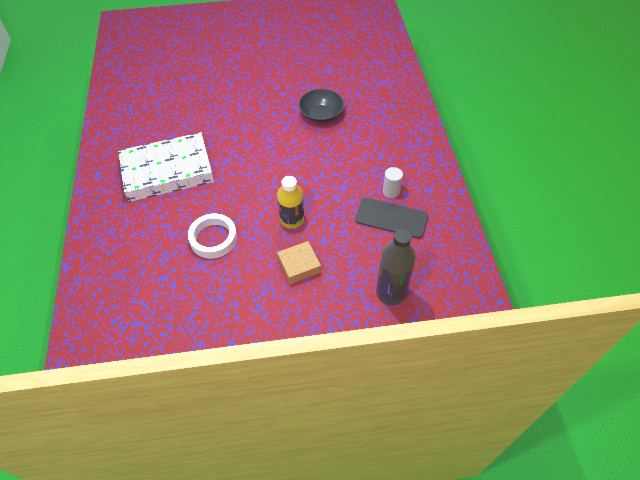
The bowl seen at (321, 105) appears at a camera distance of 1.42 m.
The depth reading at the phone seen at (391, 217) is 1.21 m.
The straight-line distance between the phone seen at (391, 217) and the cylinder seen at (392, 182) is 0.08 m.
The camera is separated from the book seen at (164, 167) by 1.26 m.
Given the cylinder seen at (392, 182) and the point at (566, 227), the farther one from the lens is the point at (566, 227).
